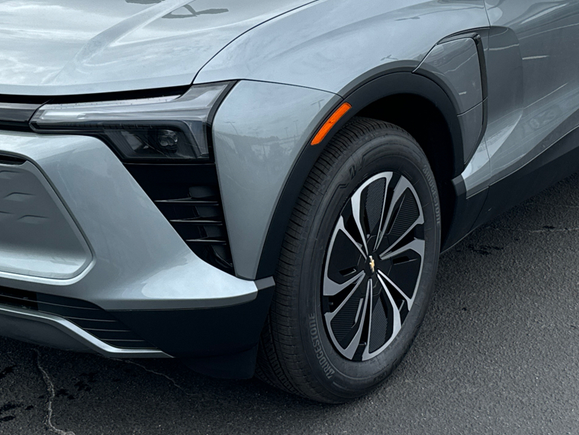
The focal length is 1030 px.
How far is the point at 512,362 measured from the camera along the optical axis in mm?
3343

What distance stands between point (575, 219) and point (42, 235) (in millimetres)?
2864

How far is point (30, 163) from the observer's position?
2385 millimetres

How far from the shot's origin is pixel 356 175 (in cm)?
277

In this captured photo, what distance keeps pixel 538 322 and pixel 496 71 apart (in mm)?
911

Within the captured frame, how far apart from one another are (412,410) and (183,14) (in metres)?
1.32

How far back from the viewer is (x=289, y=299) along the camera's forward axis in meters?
2.66

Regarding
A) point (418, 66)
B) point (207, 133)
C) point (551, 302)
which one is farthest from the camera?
point (551, 302)

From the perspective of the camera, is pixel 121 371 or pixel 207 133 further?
pixel 121 371

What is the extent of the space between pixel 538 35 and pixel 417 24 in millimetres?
710

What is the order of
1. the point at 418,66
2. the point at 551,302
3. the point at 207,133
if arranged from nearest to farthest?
the point at 207,133 → the point at 418,66 → the point at 551,302

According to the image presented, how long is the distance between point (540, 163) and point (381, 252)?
95 cm

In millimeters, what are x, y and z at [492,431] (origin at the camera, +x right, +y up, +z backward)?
(564, -592, -2947)

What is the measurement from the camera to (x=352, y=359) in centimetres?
300

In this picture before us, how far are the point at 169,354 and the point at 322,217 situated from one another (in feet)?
1.71

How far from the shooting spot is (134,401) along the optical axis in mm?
3089

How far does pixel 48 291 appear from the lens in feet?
8.11

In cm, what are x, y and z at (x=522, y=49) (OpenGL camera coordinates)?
(78, 56, -341)

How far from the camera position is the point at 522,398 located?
3.12 metres

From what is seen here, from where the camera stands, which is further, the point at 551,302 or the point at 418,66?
the point at 551,302

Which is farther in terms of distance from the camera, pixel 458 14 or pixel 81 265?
pixel 458 14

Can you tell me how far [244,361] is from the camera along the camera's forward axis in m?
2.69

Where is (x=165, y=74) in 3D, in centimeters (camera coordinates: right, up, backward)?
(-30, 34, -244)
